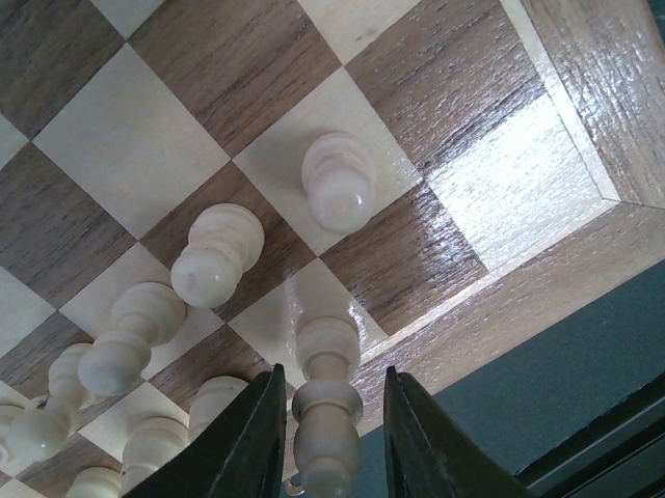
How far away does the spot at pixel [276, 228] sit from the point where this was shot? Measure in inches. 3.7 inches
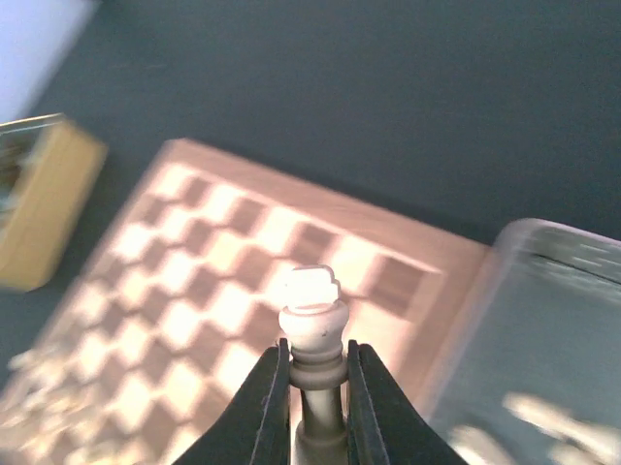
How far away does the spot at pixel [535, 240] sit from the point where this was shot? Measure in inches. 7.7 inches
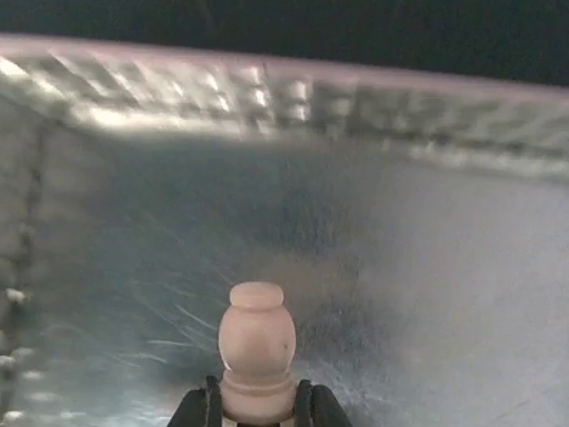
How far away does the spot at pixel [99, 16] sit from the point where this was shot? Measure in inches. 5.8 inches
